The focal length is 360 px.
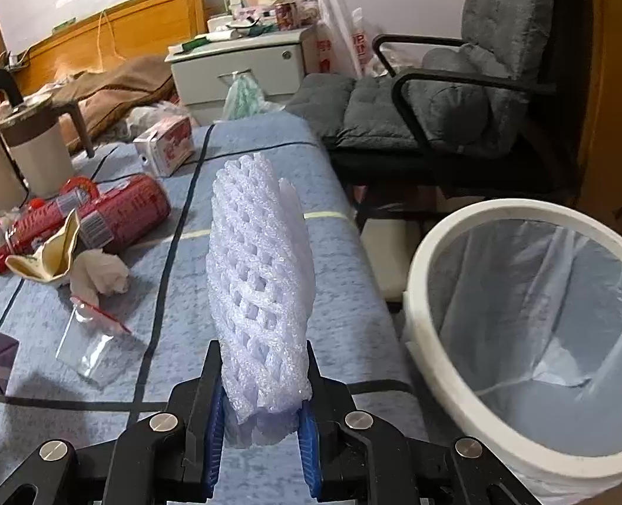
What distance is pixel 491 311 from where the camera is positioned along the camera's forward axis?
12.77 inches

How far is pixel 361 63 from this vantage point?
3.516 ft

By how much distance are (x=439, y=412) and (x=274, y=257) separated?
137 mm

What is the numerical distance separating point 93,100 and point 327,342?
1.12 m

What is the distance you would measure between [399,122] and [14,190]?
0.63 metres

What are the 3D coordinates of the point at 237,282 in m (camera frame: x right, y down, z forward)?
(-0.021, 0.009, 0.104)

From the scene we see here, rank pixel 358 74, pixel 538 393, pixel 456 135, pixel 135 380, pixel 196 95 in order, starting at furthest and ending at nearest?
1. pixel 358 74
2. pixel 196 95
3. pixel 456 135
4. pixel 538 393
5. pixel 135 380

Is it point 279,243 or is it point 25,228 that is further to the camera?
point 25,228

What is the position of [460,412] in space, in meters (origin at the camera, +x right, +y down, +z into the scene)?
(0.078, 0.079, 0.160)

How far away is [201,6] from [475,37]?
3.254ft

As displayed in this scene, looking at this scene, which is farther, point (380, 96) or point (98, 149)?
point (380, 96)

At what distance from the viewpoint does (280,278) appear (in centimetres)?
10.3

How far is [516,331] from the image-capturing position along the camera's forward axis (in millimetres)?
328

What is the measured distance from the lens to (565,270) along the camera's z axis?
288 millimetres

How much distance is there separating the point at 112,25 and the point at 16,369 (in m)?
1.58

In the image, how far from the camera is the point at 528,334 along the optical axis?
12.83 inches

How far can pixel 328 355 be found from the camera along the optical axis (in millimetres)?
195

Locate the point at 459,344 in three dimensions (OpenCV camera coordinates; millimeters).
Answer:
(149, 88, 330)

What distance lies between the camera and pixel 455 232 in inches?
10.76

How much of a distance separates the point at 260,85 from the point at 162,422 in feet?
3.18

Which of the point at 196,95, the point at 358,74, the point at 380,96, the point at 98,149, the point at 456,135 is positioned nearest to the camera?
the point at 98,149

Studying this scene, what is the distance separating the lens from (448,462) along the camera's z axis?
0.218ft

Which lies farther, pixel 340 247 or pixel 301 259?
pixel 340 247
